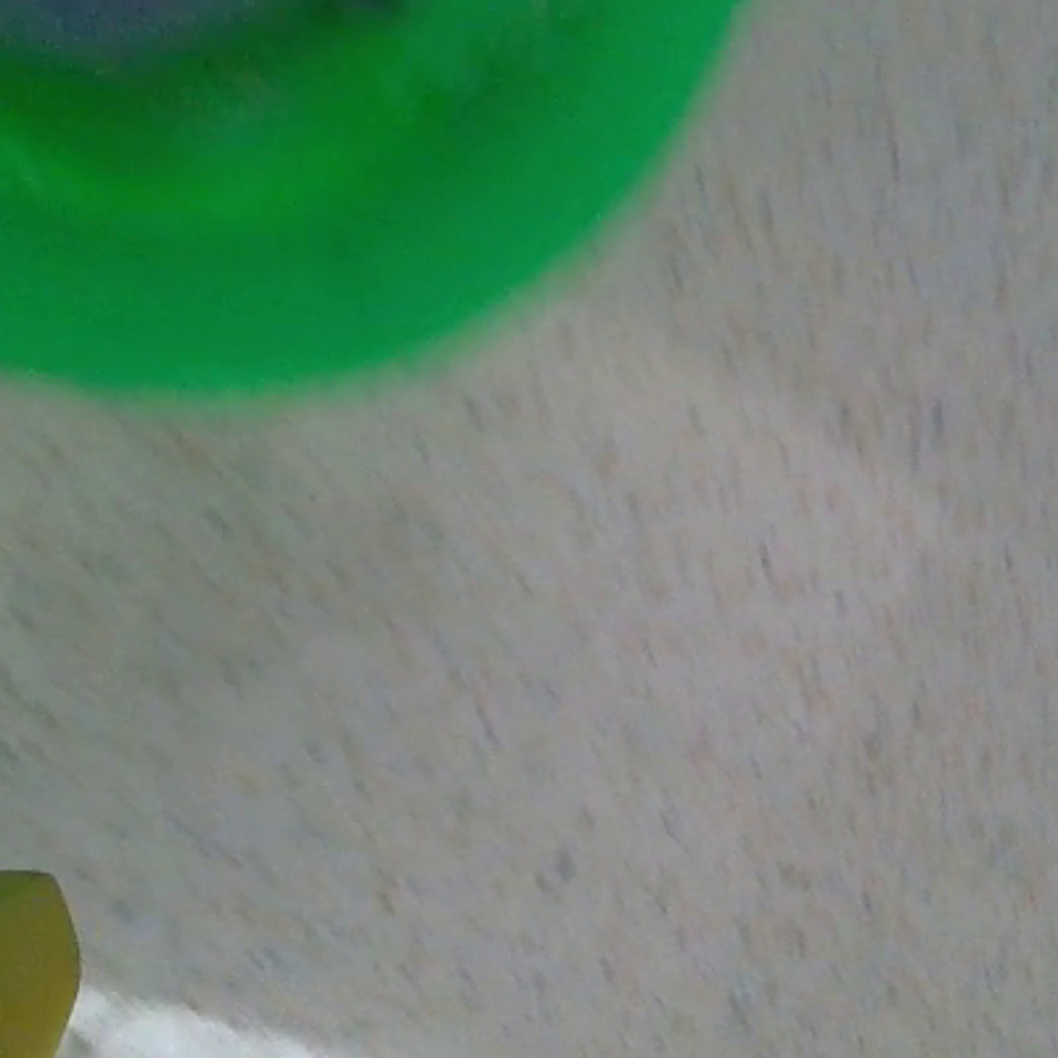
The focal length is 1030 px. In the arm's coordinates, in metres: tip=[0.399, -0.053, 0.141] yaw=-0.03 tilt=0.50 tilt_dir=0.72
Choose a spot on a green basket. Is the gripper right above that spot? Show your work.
Green basket: pixel (152, 273)
Spot straight below the gripper: (345, 640)
Error right in the image ≈ -0.033 m
Error up in the image ≈ 0.063 m
Image right, in the arm's axes = (cos(yaw), sin(yaw)) = (cos(-0.03), sin(-0.03)) = (1.000, -0.030)
Image up, in the arm's axes = (-sin(yaw), cos(yaw)) = (0.030, 1.000)
Move = error right * image right + error up * image up = -0.033 * (1.000, -0.030) + 0.063 * (0.030, 1.000) = (-0.031, 0.064) m
New position = tip + move = (0.399, -0.053) + (-0.031, 0.064) = (0.368, 0.011) m
Distance to move = sqrt((-0.031)^2 + 0.064^2) = 0.071 m
Lined up (within 0.02 m)? 0.071 >= 0.02, so no
